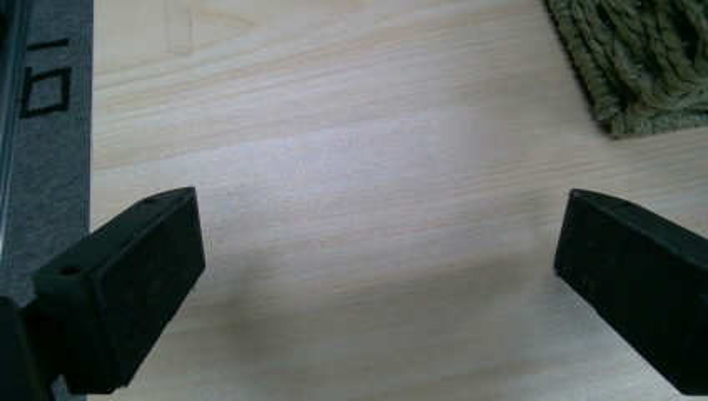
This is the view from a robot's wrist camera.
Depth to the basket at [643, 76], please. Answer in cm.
about 10.1 centimeters

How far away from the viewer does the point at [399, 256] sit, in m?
about 0.110 meters

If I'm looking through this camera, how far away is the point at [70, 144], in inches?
about 32.3 inches

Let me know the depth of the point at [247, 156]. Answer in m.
about 0.120 meters

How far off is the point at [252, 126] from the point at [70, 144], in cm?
about 93.4 centimeters

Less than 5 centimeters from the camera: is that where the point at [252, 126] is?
nope

